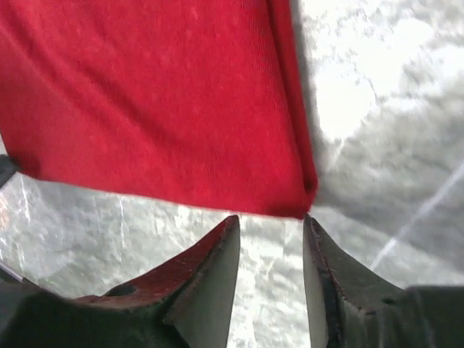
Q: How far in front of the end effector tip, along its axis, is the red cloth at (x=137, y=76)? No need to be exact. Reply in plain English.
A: Only counting the approach direction, the red cloth is forward of the fingertip plane by 7 centimetres.
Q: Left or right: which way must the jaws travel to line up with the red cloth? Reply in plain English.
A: Horizontally, the red cloth is offset from the gripper to the left.
